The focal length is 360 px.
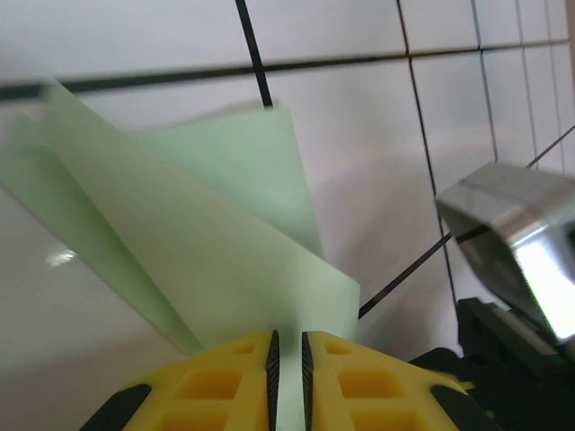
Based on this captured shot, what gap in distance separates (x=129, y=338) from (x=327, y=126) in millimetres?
98

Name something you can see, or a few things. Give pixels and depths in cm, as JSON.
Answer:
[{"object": "folded paper", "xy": [207, 243], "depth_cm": 9.1}]

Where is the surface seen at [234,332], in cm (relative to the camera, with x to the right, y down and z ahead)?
(-1.4, 3.2, 9.8)

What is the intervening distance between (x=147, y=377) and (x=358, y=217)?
103 millimetres

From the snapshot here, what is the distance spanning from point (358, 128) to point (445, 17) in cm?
11.7

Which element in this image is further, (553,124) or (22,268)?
(553,124)

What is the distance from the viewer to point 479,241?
10.1 centimetres

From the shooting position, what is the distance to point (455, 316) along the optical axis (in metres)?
0.206

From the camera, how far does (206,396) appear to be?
7.2 cm

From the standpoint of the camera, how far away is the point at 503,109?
268 mm

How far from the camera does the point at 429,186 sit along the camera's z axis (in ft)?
0.620

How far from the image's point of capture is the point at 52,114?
7.7 cm

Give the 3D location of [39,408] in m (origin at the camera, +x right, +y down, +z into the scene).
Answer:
(-0.053, 0.041, 0.075)

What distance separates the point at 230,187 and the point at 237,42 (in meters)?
0.046

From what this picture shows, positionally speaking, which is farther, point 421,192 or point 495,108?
point 495,108

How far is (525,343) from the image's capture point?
123 mm

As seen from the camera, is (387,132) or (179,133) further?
(387,132)

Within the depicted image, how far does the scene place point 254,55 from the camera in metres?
0.115
